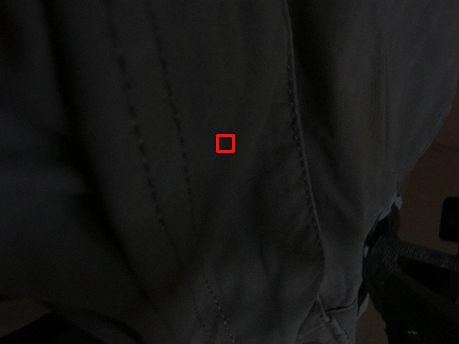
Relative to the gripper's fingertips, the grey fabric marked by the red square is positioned 0.4 inches to the left, 1.7 inches up and 0.3 inches forward.
